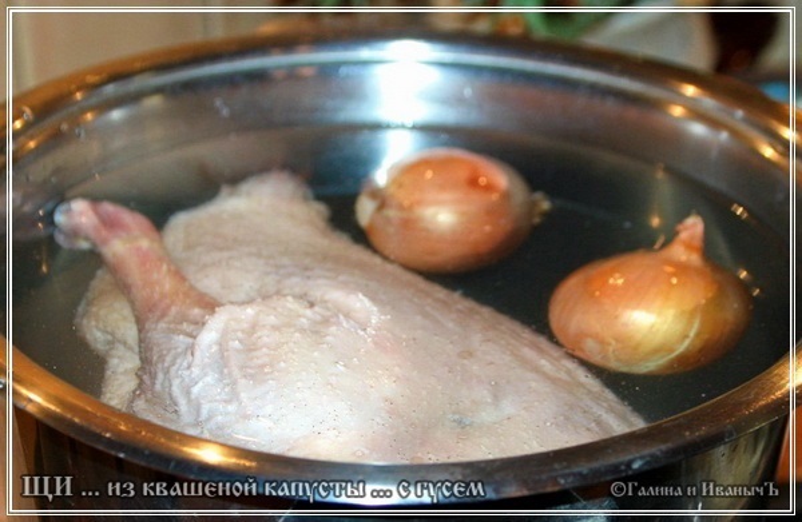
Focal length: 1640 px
depth reading for the golden brown onion at x=651, y=309	57.6 cm.
